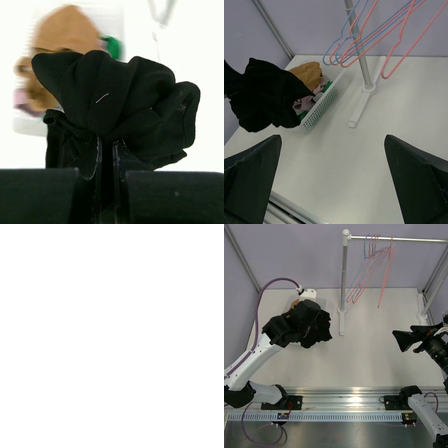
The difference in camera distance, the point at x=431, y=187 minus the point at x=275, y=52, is -97.2 cm.
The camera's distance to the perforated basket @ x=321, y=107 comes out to 70.0 cm.
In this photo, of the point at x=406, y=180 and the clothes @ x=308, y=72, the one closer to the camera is the point at x=406, y=180.
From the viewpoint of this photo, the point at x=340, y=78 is 70.7 cm away.
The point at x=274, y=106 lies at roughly 44.5 cm from the camera.
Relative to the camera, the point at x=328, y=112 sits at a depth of 74.7 cm.
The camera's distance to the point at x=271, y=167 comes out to 12.6 cm.
